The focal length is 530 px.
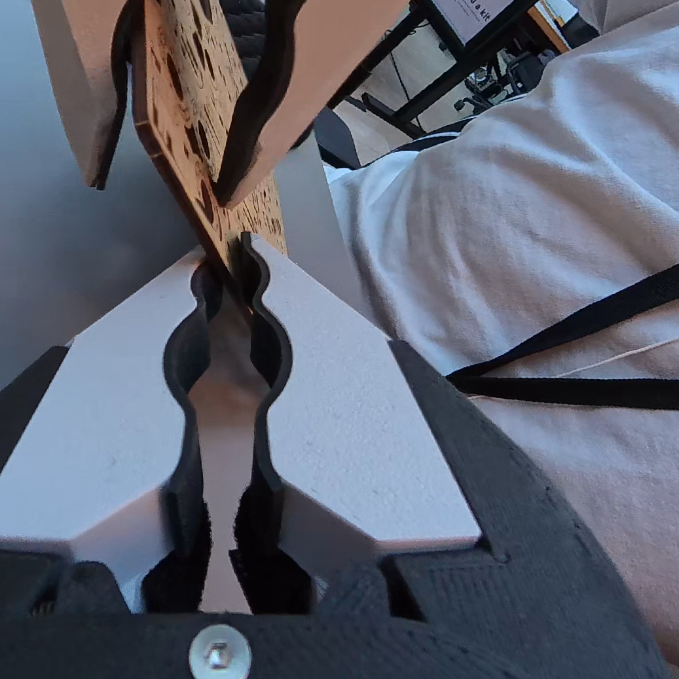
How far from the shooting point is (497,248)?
335 mm

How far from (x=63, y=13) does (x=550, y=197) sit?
0.298m

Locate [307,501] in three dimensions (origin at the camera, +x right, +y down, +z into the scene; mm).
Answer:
(-5, 21, 71)

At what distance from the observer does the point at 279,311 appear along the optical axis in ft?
0.337

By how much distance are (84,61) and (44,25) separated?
1.0 cm

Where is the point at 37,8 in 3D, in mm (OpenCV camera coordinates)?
(-55, -60, 82)

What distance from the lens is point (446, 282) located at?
350 millimetres

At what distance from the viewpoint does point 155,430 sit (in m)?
0.077

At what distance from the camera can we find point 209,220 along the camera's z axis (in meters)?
0.110

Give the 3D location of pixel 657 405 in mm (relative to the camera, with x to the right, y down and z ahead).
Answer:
(148, 29, 296)

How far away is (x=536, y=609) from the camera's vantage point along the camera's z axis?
0.216ft

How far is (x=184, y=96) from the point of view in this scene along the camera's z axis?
10.9cm

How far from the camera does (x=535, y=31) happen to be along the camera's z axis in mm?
2287

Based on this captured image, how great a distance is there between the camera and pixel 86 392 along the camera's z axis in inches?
3.14
